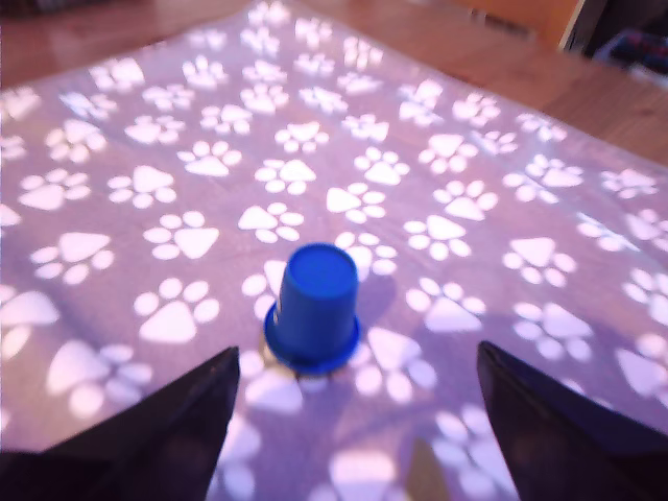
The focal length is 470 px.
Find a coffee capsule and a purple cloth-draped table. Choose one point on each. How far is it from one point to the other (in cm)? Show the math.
Coffee capsule: at (311, 311), depth ~ 15.3 cm
Purple cloth-draped table: at (125, 146), depth ~ 26.6 cm
Offset across the image ~ 13.3 cm
Depth offset = 26.6 - 15.3 = 11.3 cm
Straight-line distance = sqrt(offset across the image**2 + depth offset**2) = sqrt(13.3**2 + 11.3**2) = 17.5 cm
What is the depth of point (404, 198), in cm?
25.6
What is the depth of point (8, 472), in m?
0.056
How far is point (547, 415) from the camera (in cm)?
9.4
